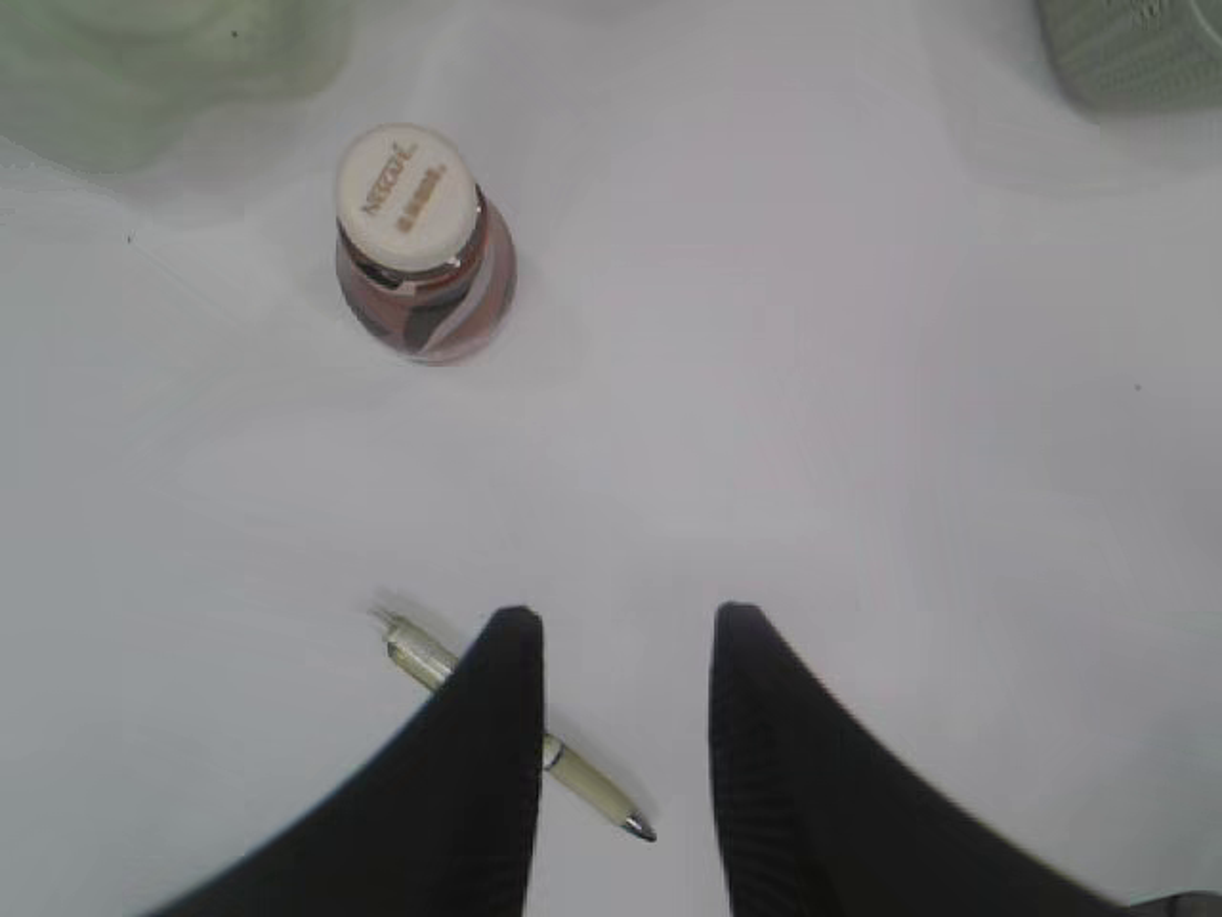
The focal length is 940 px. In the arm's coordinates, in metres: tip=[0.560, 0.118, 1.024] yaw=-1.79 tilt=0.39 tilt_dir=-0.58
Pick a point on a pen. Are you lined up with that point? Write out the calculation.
Pen: at (413, 650)
Spot straight below the gripper: (528, 506)
Gap right in the image ≈ -0.044 m
Gap up in the image ≈ -0.054 m
Image right, in the arm's axes = (cos(yaw), sin(yaw)) = (cos(-1.79), sin(-1.79)) = (-0.217, -0.976)
Image up, in the arm's axes = (-sin(yaw), cos(yaw)) = (0.976, -0.217)
Move = gap right × image right + gap up × image up = -0.044 × (-0.217, -0.976) + (-0.054) × (0.976, -0.217) = (-0.043, 0.055) m
Target = tip + move = (0.560, 0.118) + (-0.043, 0.055) = (0.517, 0.173) m
Distance to move = √((-0.043)² + 0.055²) = 0.070 m
Lined up (within 0.02 m)? 0.070 ≥ 0.02, so no
